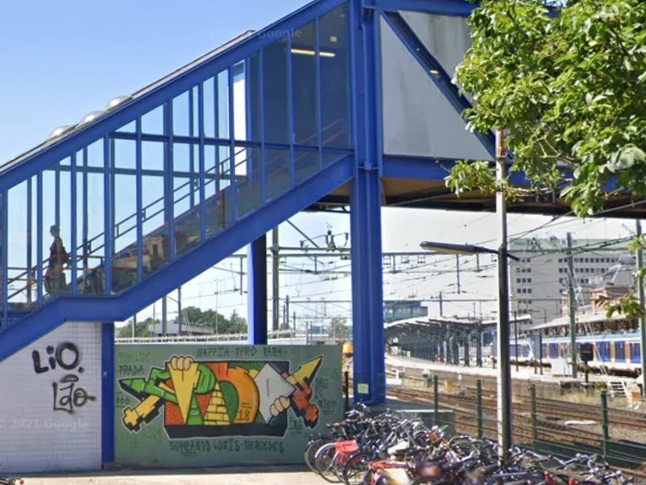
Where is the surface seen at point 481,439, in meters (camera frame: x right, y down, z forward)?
(2.47, 3.05, 15.21)

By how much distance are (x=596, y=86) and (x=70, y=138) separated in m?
12.6

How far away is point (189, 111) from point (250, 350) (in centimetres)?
512

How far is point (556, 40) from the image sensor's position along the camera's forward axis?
31.6 ft

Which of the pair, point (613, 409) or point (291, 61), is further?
point (291, 61)

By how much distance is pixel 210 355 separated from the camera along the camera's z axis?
19487 mm

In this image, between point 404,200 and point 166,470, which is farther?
point 404,200

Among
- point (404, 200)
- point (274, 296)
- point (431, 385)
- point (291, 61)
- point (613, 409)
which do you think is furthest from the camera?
point (431, 385)

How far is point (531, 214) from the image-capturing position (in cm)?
2849

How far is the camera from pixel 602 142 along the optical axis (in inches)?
307

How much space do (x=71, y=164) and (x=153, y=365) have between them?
4.22m

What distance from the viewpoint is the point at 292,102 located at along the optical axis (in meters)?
21.1

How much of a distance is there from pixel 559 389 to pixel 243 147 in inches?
1101

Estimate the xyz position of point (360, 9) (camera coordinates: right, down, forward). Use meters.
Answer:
(0.86, -5.29, 22.19)

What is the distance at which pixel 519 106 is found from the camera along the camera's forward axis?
9.58m

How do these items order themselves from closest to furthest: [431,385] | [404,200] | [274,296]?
[404,200] < [274,296] < [431,385]

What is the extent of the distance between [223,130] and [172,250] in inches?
114

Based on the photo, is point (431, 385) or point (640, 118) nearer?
point (640, 118)

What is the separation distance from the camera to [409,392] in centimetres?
3984

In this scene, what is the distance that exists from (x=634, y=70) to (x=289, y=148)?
13.3 metres

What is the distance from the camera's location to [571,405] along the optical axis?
1320 inches

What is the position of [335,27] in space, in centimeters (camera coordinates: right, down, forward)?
(29, -487, 2212)

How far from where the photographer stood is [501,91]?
9.73 m
